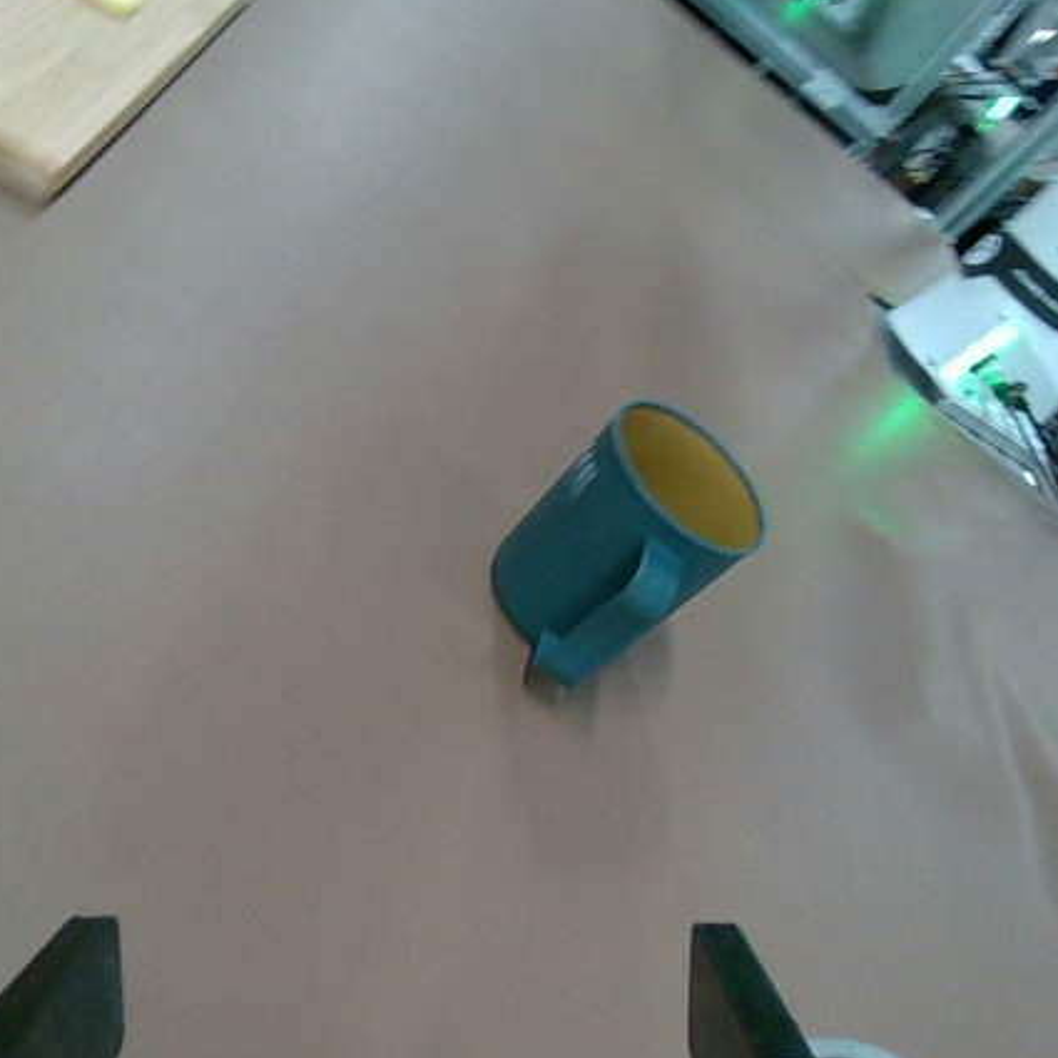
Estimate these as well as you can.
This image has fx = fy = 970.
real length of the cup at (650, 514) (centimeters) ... 12
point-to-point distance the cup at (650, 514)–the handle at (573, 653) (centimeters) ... 7
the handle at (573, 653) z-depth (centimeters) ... 39
